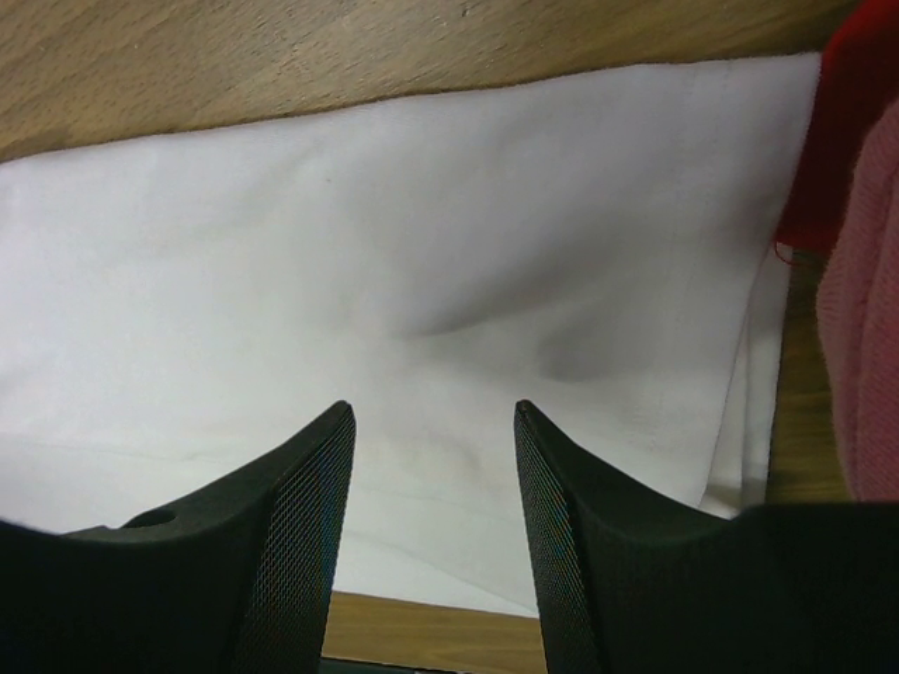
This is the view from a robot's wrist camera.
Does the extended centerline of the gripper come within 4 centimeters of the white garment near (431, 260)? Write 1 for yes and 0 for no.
1
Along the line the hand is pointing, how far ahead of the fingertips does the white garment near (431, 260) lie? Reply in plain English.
To be level with the white garment near (431, 260), the gripper must still advance 4.0 centimeters.
